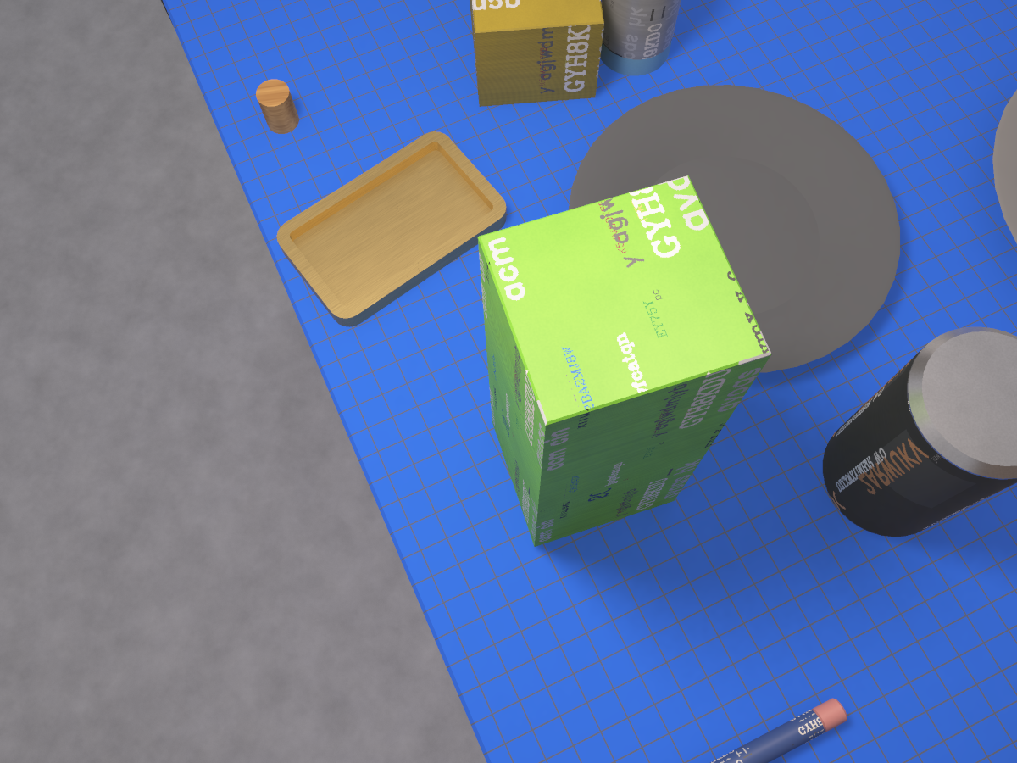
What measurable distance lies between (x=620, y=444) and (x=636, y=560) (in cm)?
15.0

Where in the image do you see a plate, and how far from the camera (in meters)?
[766, 205], 0.542 meters

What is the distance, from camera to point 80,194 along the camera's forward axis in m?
1.602

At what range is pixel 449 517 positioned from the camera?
482mm

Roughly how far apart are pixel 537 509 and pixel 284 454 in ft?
3.597

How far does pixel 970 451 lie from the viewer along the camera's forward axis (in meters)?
0.366

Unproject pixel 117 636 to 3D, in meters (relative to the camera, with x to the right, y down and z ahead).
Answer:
(-0.565, 0.368, 1.335)

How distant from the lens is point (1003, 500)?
18.99 inches

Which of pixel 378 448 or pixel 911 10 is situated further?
pixel 911 10

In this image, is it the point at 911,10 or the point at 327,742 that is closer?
the point at 911,10

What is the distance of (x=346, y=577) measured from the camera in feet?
4.469

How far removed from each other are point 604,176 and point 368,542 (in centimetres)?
95.3

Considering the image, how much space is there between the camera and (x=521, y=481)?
432 mm

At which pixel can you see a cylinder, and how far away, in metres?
(277, 106), 0.544 metres

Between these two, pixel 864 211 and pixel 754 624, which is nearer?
pixel 754 624

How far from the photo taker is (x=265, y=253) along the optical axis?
1.557 meters

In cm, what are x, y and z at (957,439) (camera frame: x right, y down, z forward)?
(17.8, 2.3, 36.7)

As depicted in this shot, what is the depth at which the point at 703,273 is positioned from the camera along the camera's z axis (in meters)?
0.307

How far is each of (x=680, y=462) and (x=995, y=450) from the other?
123mm
